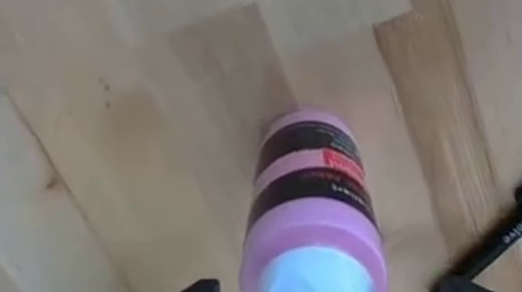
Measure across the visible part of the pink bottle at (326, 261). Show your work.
Actual size: about 3.0 cm
Edges: (242, 263), (383, 260)
Size in the image = sqrt((383 - 242)^2 + (263 - 260)^2) = 141 px
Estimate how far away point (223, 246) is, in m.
0.201
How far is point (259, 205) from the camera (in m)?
0.128
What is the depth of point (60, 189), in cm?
19.0
